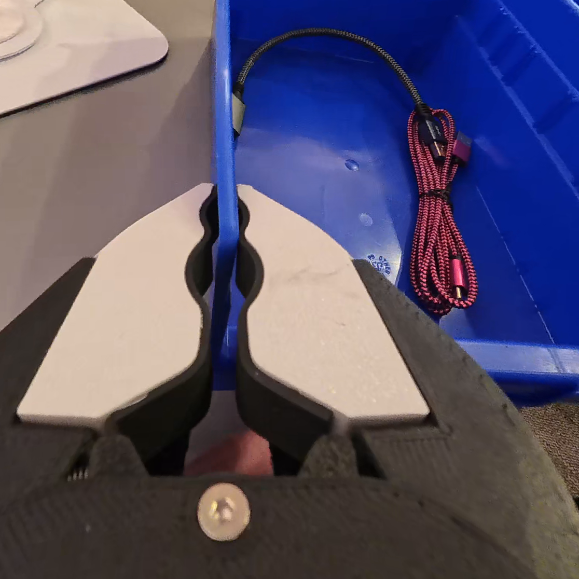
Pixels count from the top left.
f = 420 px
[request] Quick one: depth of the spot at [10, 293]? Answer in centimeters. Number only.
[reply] 16.8
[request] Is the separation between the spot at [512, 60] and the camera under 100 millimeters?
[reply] No.
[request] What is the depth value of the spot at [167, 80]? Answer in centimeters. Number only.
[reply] 26.1
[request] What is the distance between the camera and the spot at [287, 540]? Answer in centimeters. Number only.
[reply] 5.2
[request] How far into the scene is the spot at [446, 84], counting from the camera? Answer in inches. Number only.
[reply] 12.2
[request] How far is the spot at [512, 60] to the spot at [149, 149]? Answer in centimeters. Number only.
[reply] 23.1
